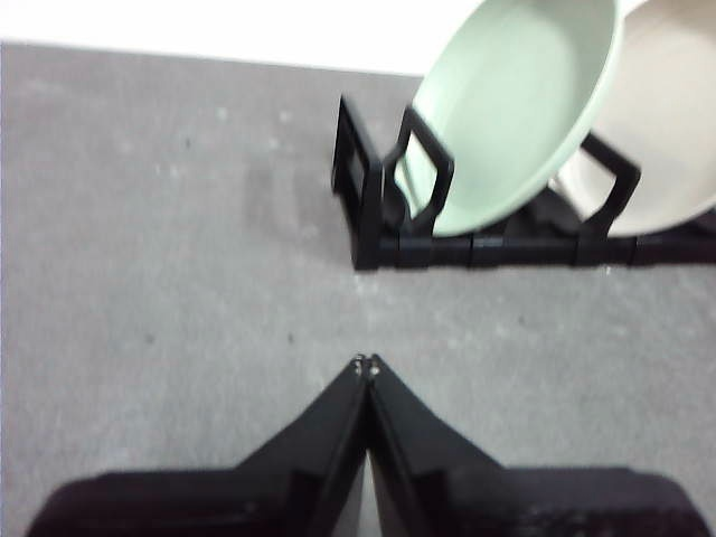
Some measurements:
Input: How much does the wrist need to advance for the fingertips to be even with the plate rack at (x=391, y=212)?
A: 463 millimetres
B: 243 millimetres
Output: B
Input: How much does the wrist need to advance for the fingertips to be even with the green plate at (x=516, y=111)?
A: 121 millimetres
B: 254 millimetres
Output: B
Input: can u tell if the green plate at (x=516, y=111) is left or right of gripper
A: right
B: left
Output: A
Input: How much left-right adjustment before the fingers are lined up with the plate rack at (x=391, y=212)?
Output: 18 millimetres to the right
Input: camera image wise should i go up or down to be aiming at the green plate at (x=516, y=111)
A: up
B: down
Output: A
